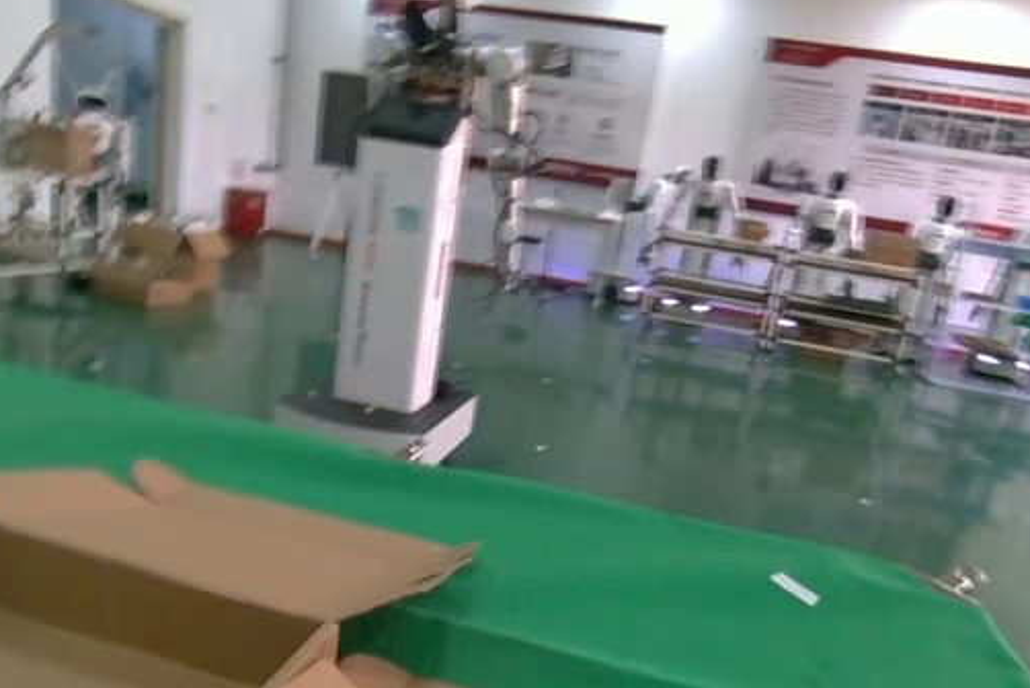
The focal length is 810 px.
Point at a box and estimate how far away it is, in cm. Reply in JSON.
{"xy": [165, 263], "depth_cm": 492.1}
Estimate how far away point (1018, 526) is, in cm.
331.3
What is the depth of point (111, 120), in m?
4.666
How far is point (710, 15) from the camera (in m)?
6.051
